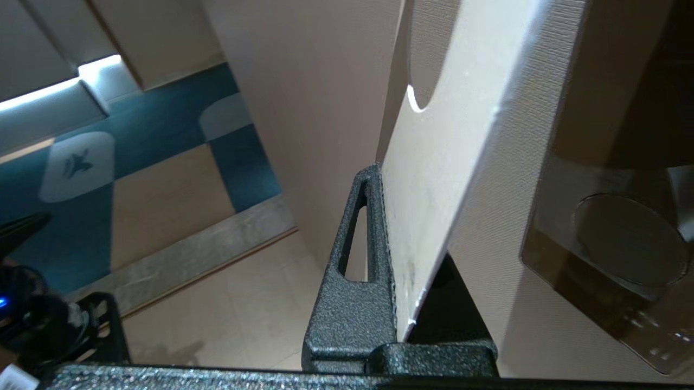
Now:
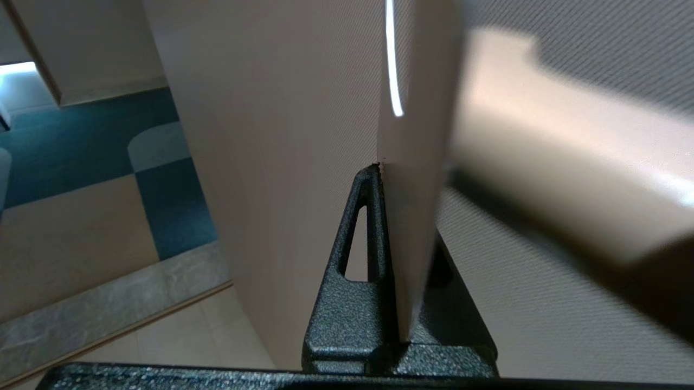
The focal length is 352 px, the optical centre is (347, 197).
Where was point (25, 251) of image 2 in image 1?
[133, 212]
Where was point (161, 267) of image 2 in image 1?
[237, 219]
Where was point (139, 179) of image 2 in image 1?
[212, 146]
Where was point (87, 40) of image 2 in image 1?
[155, 27]
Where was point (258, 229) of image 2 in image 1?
[301, 155]
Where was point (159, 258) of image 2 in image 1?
[235, 211]
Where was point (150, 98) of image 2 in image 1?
[214, 74]
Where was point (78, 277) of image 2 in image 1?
[173, 230]
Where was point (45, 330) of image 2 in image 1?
[155, 270]
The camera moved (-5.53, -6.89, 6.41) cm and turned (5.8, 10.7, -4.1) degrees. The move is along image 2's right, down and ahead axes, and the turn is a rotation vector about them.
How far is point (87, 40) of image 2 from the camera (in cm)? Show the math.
Same point in image 1: (155, 27)
Lens distortion: small
Corrected for the turn = (155, 27) rotated by (-5.8, -10.7, 4.1) degrees = (85, 35)
Parallax in y = 35 - 40 = -5 px, too small to triangulate
Depth by eye ≈ 231.7 cm
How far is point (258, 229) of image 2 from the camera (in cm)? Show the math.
Same point in image 1: (301, 155)
Lens distortion: small
Corrected for the turn = (301, 155) rotated by (-5.8, -10.7, 4.1) degrees = (234, 184)
Parallax in y = 184 - 229 = -45 px
Pixels from centre = 184 - 197 = -13 px
Depth = (focal length * move down - pixels from centre * move ahead) / parallax = (352 * (-6.89) - (-13) * 6.41) / (-45) = (-2425.28 - (-83.33)) / (-45) = -2341.95 / (-45) = 52.0 cm
